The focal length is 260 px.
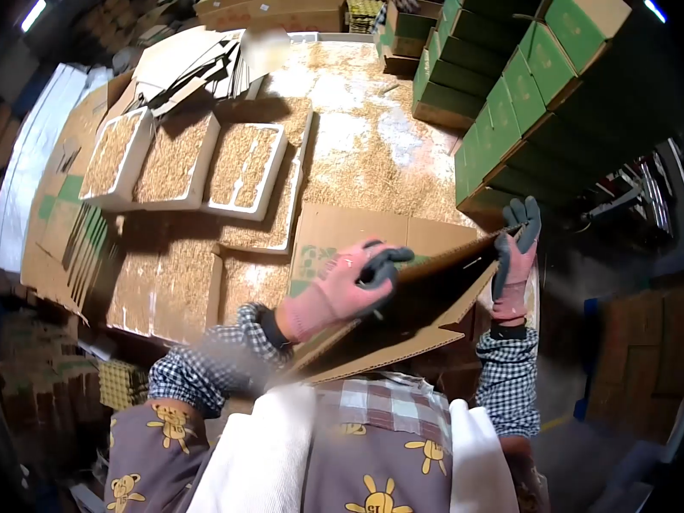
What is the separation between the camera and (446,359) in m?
0.59

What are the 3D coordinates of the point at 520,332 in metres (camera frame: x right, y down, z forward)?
(0.244, 0.103, 0.287)

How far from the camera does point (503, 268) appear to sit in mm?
283

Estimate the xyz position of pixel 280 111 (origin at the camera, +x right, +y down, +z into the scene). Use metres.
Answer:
(-0.177, -0.416, 0.658)

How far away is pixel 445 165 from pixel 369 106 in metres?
0.31

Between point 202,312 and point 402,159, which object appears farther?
point 402,159

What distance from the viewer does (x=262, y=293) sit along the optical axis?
2.075 ft

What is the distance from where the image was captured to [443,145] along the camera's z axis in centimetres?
72.8

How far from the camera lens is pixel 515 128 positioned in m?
0.37

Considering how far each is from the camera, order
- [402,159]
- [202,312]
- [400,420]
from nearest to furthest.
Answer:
[400,420] → [202,312] → [402,159]

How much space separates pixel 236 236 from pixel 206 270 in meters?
0.11

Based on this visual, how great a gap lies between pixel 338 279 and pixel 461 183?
55.0 cm

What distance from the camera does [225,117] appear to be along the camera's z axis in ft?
2.12

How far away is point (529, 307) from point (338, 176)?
2.245ft

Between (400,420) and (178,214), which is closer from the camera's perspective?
(400,420)

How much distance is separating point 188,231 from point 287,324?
47.2 centimetres

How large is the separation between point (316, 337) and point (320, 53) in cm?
103.0

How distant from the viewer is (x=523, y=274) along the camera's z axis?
0.908ft

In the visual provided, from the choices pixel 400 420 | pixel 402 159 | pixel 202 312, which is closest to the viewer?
pixel 400 420

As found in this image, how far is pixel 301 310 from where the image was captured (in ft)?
0.93

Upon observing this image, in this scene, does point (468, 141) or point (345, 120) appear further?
point (345, 120)

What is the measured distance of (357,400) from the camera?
22.9cm

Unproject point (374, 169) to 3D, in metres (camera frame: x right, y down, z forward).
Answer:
(0.088, -0.236, 0.685)
